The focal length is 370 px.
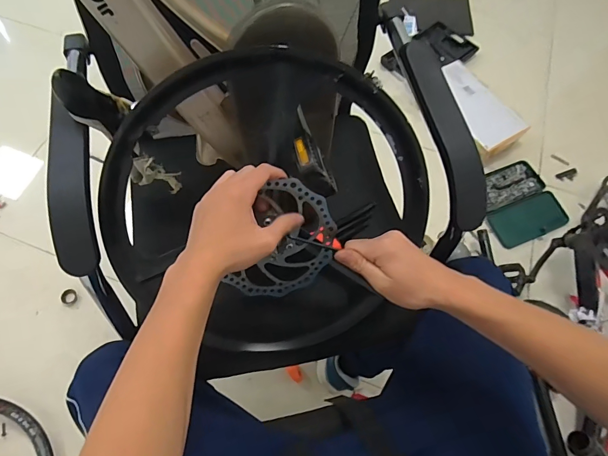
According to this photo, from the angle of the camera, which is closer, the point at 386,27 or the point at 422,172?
the point at 422,172

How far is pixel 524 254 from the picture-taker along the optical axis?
1.182 meters

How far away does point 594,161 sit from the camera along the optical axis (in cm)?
181.4

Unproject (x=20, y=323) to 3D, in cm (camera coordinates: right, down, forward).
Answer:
(-77.0, 25.9, 93.3)

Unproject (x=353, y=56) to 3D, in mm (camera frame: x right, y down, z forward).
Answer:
(81, -291, 641)

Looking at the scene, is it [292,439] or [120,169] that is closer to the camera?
[120,169]

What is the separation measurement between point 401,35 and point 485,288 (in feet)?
1.357

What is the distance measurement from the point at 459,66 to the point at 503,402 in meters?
1.217

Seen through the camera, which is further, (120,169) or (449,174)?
(449,174)

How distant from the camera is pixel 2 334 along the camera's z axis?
35.37 inches

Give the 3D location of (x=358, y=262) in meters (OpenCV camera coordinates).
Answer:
(0.057, 0.038, 0.415)

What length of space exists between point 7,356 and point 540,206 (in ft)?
5.218

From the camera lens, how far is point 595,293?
1024 millimetres

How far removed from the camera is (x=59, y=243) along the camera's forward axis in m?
0.390

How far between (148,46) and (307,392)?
83.7 centimetres

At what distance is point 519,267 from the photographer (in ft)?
3.614

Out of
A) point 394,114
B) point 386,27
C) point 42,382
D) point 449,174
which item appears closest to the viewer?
point 394,114

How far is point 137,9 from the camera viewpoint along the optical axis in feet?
1.252

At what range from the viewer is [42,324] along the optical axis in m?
0.945

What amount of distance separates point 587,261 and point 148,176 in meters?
1.098

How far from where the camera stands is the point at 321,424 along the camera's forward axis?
510 millimetres

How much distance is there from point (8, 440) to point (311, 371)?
29.66 inches

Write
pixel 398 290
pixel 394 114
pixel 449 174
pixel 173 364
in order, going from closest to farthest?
pixel 173 364
pixel 398 290
pixel 394 114
pixel 449 174
